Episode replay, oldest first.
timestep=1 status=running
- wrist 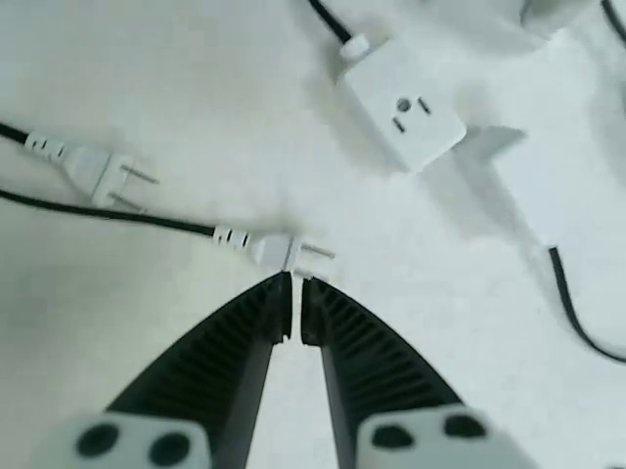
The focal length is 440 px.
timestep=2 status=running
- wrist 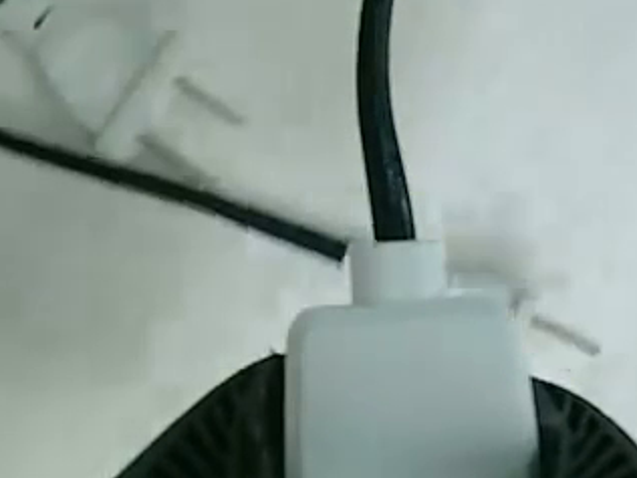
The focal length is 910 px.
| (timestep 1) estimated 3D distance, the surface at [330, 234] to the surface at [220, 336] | 10 cm |
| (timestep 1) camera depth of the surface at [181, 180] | 19 cm |
